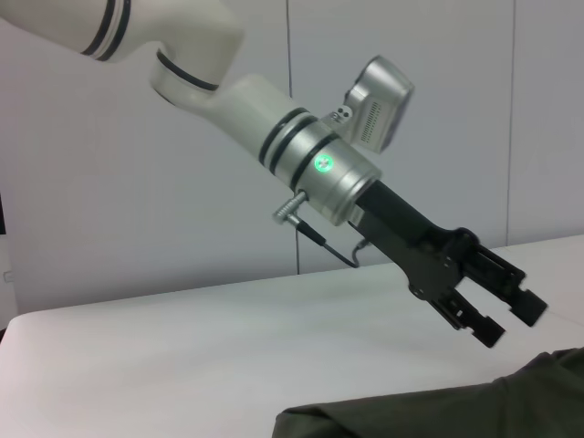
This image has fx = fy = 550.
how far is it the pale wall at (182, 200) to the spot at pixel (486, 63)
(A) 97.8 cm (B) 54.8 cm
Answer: B
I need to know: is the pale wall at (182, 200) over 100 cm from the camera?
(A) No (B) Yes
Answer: A
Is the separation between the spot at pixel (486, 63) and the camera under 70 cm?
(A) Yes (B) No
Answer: B
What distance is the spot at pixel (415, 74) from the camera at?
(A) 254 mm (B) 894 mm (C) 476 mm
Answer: B
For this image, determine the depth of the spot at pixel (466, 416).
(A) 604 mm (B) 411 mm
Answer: B
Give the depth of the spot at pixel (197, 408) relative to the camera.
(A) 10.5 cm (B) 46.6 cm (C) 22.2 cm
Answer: B
